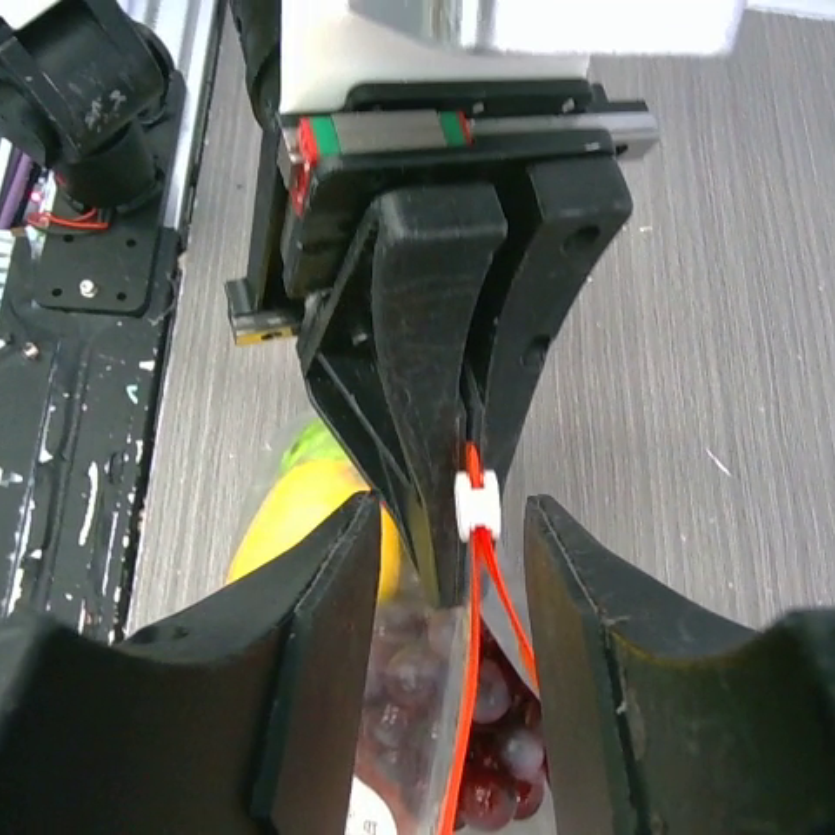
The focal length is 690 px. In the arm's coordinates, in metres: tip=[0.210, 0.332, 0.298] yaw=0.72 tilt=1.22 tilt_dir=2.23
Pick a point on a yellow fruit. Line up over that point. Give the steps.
Yellow fruit: at (313, 487)
Spot straight below the gripper: (434, 530)
Error right in the image ≈ -0.034 m
Error up in the image ≈ 0.030 m
Image right, in the arm's axes = (cos(yaw), sin(yaw)) = (cos(0.72), sin(0.72)) = (0.752, 0.659)
Image up, in the arm's axes = (-sin(yaw), cos(yaw)) = (-0.659, 0.752)
Move = error right × image right + error up × image up = -0.034 × (0.752, 0.659) + 0.030 × (-0.659, 0.752) = (-0.045, 0.000) m
Goal = tip + move = (0.210, 0.332) + (-0.045, 0.000) = (0.165, 0.332) m
Length of the move = √((-0.045)² + 0.000²) = 0.045 m
Already lined up (within 0.02 m)? 0.045 ≥ 0.02, so no
